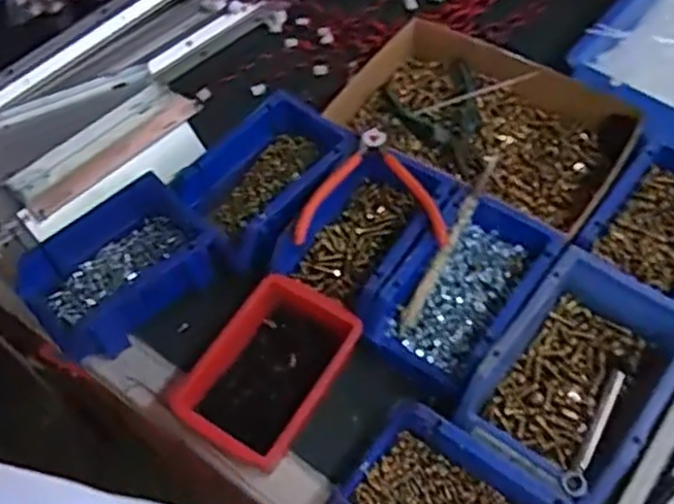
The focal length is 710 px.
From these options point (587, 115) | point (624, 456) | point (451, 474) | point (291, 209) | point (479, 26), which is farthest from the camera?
point (479, 26)

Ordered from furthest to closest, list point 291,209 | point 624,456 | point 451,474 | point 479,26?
point 479,26 > point 291,209 > point 451,474 > point 624,456

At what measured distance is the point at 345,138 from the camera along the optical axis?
2.220 ft

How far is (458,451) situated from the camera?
548 mm

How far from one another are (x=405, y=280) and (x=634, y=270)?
201mm

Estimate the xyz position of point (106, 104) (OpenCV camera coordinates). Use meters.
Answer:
(-0.223, -0.143, 0.692)

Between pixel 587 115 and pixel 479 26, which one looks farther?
pixel 479 26

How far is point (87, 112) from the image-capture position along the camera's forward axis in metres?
0.682

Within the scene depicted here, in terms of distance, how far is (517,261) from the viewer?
630mm

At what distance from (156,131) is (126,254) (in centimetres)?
12.0

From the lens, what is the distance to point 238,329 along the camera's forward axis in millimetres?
599

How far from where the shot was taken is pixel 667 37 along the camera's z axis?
2.528 ft

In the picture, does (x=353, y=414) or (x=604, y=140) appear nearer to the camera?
(x=353, y=414)

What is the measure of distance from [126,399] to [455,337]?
289 mm

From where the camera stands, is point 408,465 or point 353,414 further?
point 353,414

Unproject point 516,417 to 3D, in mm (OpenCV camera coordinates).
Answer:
(144, 133, 572)

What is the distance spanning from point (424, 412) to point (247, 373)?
6.66 inches

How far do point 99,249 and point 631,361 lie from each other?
47.6cm

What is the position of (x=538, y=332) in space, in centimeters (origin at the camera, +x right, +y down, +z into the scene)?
(17.1, 6.8, 60.8)

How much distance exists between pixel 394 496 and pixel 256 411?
0.444 ft

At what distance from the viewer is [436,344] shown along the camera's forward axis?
1.983ft

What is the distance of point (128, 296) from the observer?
1.973 ft

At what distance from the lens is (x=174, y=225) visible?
0.680m
